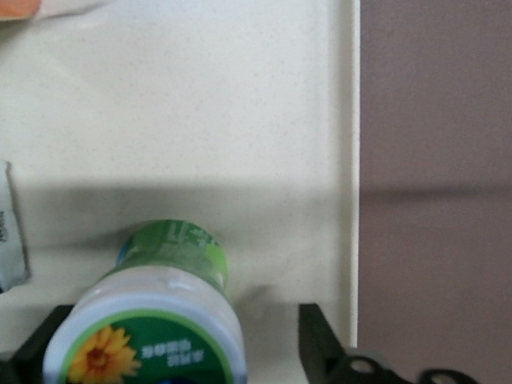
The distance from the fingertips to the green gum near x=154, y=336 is 5 centimetres.
